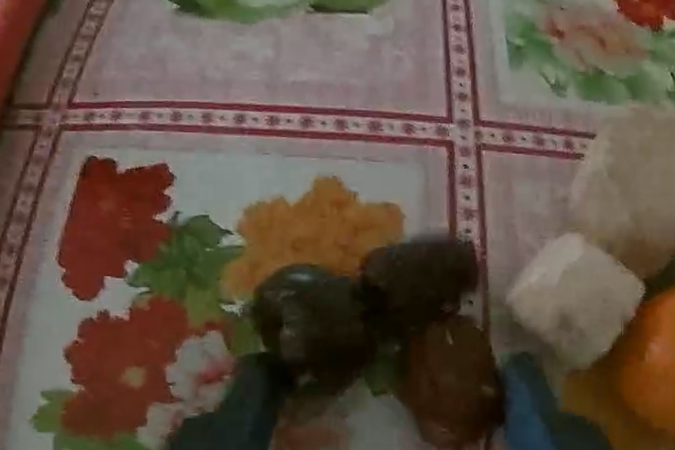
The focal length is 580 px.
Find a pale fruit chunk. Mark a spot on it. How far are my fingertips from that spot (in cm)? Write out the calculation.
Where the fingertips would meet: pixel (385, 367), depth ≈ 13.1 cm
Pale fruit chunk: pixel (576, 297), depth ≈ 11.8 cm
Forward = object depth - fingertip depth = 11.8 - 13.1 = -1.3 cm
Right of the fingertips ≈ 4.0 cm
Down from the fingertips ≈ -1.8 cm
Distance = sqrt(forward^2 + right^2 + down^2) = sqrt((-1.3)^2 + 4.0^2 + (-1.8)^2) = 4.6 cm
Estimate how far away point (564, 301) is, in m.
0.118
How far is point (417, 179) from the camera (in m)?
0.152
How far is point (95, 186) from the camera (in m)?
0.142
